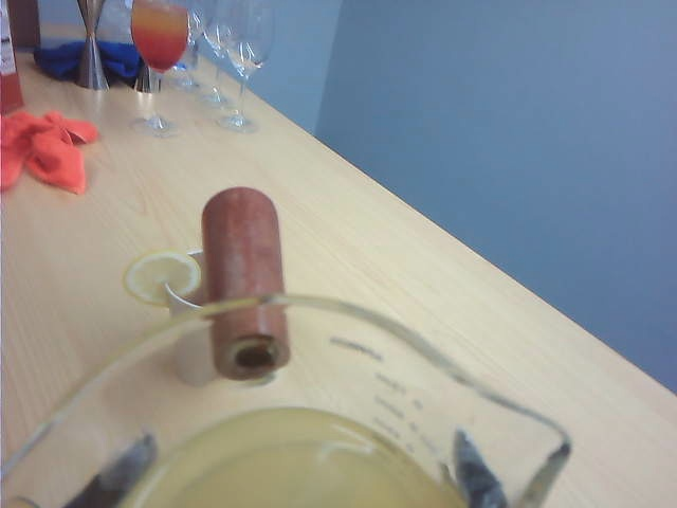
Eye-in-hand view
[request] what is distance of the surface at x=662, y=234 to the camera
[reply] 4.3 ft
[request] what is distance of the surface at x=146, y=114 to the camera
[reply] 2.6 ft
[request] what is distance of the surface at x=485, y=109 to the camera
[reply] 5.6 ft
[request] what is distance of the surface at x=520, y=32 to the camera
[reply] 5.1 ft
[request] what is distance of the surface at x=483, y=162 to the camera
[reply] 5.8 ft
[request] what is distance of the surface at x=383, y=173 to the camera
[reply] 7.2 ft
